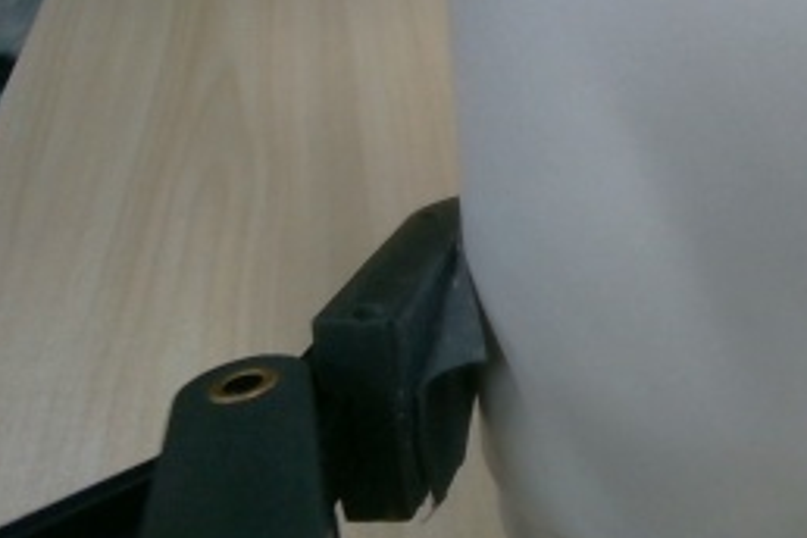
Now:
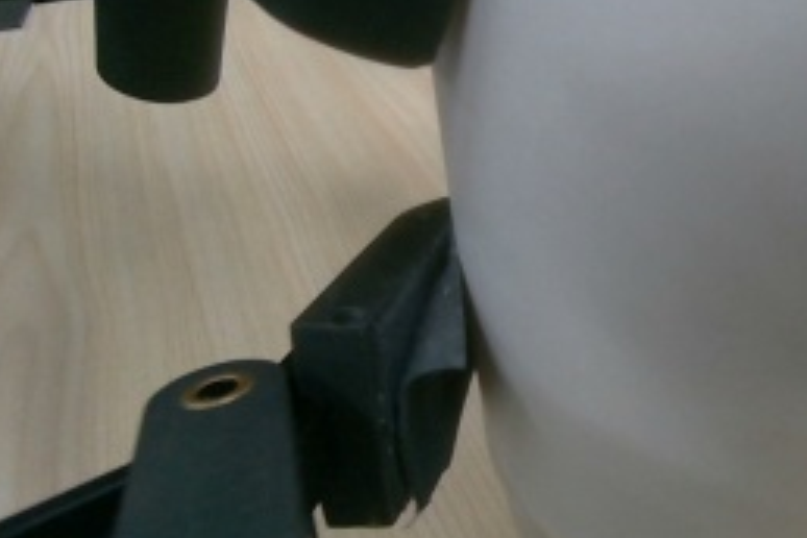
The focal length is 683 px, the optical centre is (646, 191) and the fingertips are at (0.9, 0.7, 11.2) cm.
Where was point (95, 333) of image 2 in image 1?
[274, 190]
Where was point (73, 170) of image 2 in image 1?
[270, 8]
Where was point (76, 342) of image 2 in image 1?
[259, 195]
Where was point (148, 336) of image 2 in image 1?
[318, 203]
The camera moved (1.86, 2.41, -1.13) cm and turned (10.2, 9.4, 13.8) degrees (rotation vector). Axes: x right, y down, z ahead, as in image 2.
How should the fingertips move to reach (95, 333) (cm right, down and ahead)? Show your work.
Same point in image 1: (274, 190)
Lens distortion: small
Without the rotation = (274, 190) rotated by (-10.2, -9.4, -13.8) degrees = (128, 437)
Disparity in y = 437 - 333 = 104 px
Pixels from centre = 437 - 191 = 246 px
Depth = (focal length × move down - pixels from centre × move ahead) / disparity = (683 × 2.41 - 246 × (-1.13)) / 104 = (1646.03 - (-277.98)) / 104 = 1924.01 / 104 = 18.5 cm
Right of the camera ≈ -15.1 cm
Down from the camera ≈ 3.9 cm
From the fingertips = (right, down, depth) - fingertips = (-15.1, 3.9, 18.5) - (0.9, 0.7, 11.2) = (-16.0, 3.2, 7.3) cm
Would the fingertips close on that exact spot? no
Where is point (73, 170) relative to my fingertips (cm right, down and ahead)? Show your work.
Same point in image 1: (270, 8)
Lens distortion: small
Without the rotation = (270, 8) rotated by (-10.2, -9.4, -13.8) degrees = (96, 236)
Disparity in y = 236 - 170 = 66 px
Pixels from centre = 236 - 191 = 45 px
Depth = (focal length × move down - pixels from centre × move ahead) / disparity = (683 × 2.41 - 45 × (-1.13)) / 66 = (1646.03 - (-50.85)) / 66 = 1696.88 / 66 = 25.7 cm
Right of the camera ≈ -21.8 cm
Down from the camera ≈ -0.8 cm
From the fingertips = (right, down, depth) - fingertips = (-21.8, -0.8, 25.7) - (0.9, 0.7, 11.2) = (-22.7, -1.5, 14.5) cm
Would the fingertips close on that exact spot? no
